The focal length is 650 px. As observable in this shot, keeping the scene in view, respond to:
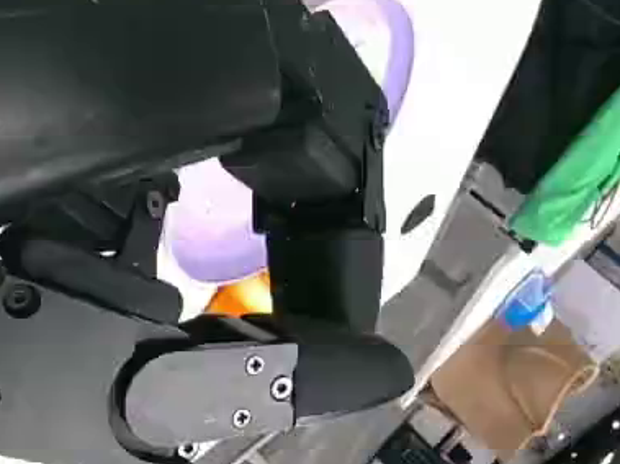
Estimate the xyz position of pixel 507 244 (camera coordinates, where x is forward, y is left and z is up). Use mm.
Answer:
(1030, -312, -21)

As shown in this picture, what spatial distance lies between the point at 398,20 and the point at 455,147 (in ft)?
1.056

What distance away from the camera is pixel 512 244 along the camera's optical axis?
102.4 cm

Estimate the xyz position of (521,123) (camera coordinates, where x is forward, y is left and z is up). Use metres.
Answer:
(0.876, -0.278, 0.143)

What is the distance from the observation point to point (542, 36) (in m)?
0.795

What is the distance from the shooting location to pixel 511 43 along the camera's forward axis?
1.991 feet

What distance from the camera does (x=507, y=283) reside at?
118.5 cm

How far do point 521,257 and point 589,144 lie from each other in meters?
0.306

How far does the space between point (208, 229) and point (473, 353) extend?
1.096 m

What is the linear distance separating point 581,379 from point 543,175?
665 millimetres

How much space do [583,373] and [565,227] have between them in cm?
56.4

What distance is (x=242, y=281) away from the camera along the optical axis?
1.538ft

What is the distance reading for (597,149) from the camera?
2.688 ft

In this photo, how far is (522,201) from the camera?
0.925m

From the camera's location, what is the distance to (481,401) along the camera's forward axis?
135.8 cm

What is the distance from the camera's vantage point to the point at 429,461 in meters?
6.556

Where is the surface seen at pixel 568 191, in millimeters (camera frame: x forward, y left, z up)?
(872, -342, 52)
